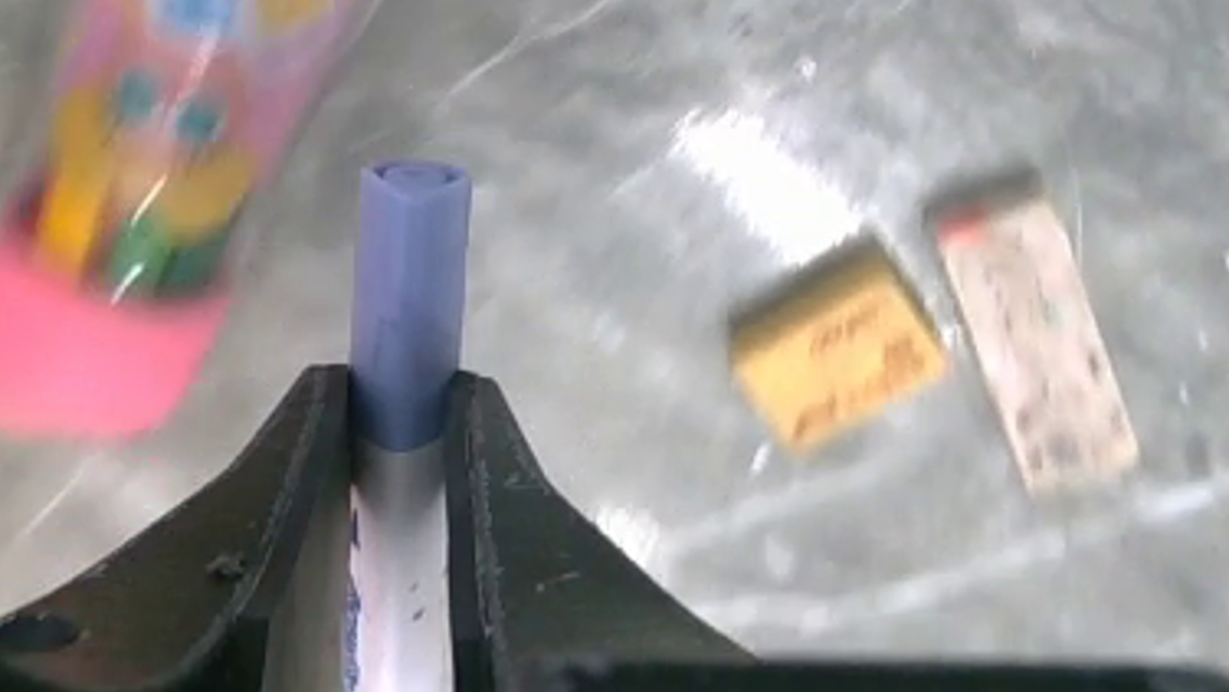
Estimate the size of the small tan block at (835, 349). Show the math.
Physical span ≈ 3.2 cm
Endpoints: (752, 397), (914, 305)
Span in the image = √((914 - 752)² + (397 - 305)²) = 186 px
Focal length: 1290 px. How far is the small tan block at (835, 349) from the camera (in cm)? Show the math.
Distance from the camera = focal length · physical span / span in the image = 1290 · 3.2 / 186 = 22.2 cm
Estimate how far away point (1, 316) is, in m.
0.207
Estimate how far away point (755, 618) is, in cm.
26.2
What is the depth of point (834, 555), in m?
0.254
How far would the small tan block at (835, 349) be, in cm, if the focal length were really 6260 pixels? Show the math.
Distance from the camera = focal length · physical span / span in the image = 6260 · 3.2 / 186 = 107.7 cm
